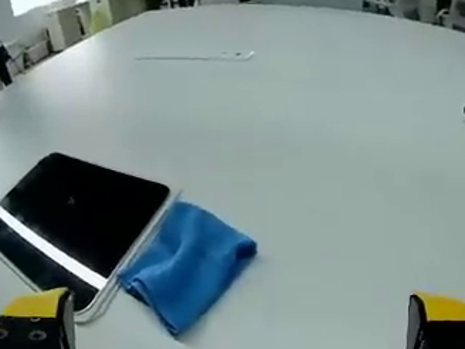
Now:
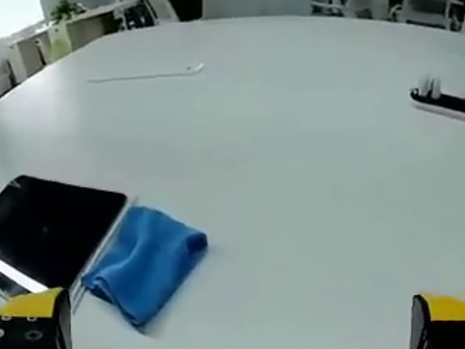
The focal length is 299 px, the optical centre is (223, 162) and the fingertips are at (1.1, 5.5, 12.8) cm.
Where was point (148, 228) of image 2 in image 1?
[193, 229]
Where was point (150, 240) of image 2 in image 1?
[196, 243]
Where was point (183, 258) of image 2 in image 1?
[229, 266]
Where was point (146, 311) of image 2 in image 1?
[185, 319]
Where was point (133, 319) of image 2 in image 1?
[171, 327]
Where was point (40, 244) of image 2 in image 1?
[73, 231]
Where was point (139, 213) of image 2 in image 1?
[184, 211]
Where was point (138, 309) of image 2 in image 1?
[176, 317]
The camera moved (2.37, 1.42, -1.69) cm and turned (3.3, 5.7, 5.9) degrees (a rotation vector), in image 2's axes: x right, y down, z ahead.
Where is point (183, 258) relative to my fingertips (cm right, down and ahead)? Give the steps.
In image 1: (229, 266)
Lens distortion: too large to triangulate
Depth by eye ≈ 22.6 cm
Right of the camera ≈ -3.1 cm
Down from the camera ≈ 7.6 cm
From the fingertips = (right, down, depth) - fingertips = (-3.1, 7.6, 22.6) - (1.1, 5.5, 12.8) = (-4.2, 2.1, 9.8) cm
Would the fingertips close on that exact spot? no
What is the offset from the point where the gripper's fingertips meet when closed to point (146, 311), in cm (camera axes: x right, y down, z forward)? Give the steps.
In image 1: (185, 319)
Lens distortion: large, but it mostly cancels out here
With the camera's turn undone = (185, 319) rotated by (-3.3, -5.7, -5.9) degrees = (171, 349)
Disparity in y = 349 - 311 = 38 px
Pixels from centre = 349 - 162 = 187 px
Depth = (focal length × move down - pixels from centre × move ahead) / disparity = (299 × 1.42 - 187 × (-1.69)) / 38 = (424.58 - (-316.03)) / 38 = 740.61 / 38 = 19.5 cm
Right of the camera ≈ -5.6 cm
Down from the camera ≈ 11.0 cm
From the fingertips = (right, down, depth) - fingertips = (-5.6, 11.0, 19.5) - (1.1, 5.5, 12.8) = (-6.7, 5.5, 6.7) cm
Would the fingertips close on that exact spot? no
